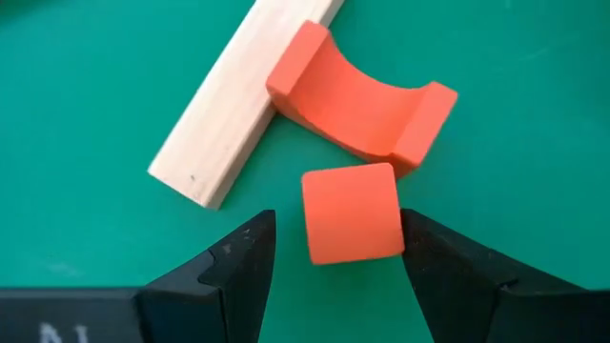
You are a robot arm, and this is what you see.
1. Picture a shutter sliding up over the image from the bottom. Which gets covered first: the pale wood bar or the red cube located at 352,211?
the red cube
2. If things can only be pushed leftward in the camera's view, which of the red cube located at 352,211 or the pale wood bar should be pushed to widen the gap between them?
the pale wood bar
3. If the camera image were flipped horizontally, on which side of the pale wood bar would the red arch appear, right or left?
left
4. In a Cartesian frame with y pointing up over the image, would subtracting the y of the red cube located at 352,211 from the y of the pale wood bar give a positive or negative number?
positive
